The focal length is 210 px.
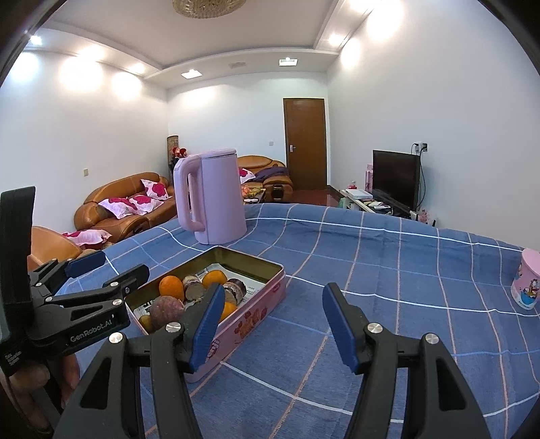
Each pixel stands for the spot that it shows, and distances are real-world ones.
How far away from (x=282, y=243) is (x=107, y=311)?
386mm

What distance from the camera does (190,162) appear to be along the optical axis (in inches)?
15.17

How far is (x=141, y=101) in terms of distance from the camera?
8.992 ft

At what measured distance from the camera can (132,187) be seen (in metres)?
2.482

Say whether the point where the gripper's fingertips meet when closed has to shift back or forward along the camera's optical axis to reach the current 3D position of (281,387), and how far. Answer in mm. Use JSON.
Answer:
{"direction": "forward", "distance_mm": 35}

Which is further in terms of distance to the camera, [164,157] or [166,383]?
[164,157]

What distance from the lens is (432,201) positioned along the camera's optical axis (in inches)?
48.92

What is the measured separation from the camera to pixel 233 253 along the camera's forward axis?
1.158 ft

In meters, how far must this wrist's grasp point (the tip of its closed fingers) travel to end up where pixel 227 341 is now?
0.123

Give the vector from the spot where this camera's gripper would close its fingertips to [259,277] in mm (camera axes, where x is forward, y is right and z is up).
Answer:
(210, -22, -38)

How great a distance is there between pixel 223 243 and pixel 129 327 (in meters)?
0.298

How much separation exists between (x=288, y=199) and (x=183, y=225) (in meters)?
3.045

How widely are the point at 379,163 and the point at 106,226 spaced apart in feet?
9.304

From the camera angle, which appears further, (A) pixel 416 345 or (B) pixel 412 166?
(B) pixel 412 166

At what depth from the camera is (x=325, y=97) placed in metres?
3.685

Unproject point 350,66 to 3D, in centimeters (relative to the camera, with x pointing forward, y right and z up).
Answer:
(221.2, 118.3, 250.4)

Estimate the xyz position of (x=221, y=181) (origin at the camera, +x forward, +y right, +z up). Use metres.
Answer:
(0.441, -0.112, 0.112)

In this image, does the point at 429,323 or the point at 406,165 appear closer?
the point at 429,323

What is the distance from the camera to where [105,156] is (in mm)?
2146

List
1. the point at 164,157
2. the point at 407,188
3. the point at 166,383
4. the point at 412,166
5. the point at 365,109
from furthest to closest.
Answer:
the point at 164,157 → the point at 365,109 → the point at 407,188 → the point at 412,166 → the point at 166,383

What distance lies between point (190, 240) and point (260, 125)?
4.083m

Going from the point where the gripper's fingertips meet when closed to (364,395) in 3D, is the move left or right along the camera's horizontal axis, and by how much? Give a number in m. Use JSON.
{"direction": "right", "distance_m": 0.027}

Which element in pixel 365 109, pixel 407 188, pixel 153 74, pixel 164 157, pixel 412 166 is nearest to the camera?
pixel 412 166

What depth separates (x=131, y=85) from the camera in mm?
2351

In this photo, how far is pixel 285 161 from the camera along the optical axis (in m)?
4.213

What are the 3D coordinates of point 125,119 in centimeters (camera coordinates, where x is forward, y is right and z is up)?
(242.2, -245.6, 188.5)

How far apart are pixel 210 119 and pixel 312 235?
4.383 m
